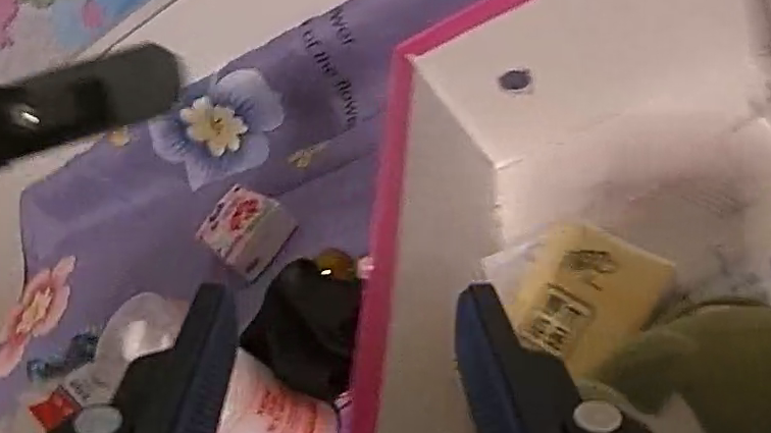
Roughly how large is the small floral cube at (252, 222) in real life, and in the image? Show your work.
True span ≈ 5.6 cm
Edges: (221, 261), (272, 198)
Span in the image = √((272 - 221)² + (261 - 198)²) = 81 px
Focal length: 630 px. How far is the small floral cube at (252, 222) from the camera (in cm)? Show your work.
Depth = focal length × true span / span in the image = 630 × 5.6 / 81 = 43.6 cm
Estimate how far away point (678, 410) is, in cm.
12.1
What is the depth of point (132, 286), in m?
0.525
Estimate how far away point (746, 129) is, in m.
0.244
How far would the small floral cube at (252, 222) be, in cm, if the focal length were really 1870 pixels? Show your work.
Depth = focal length × true span / span in the image = 1870 × 5.6 / 81 = 129.3 cm
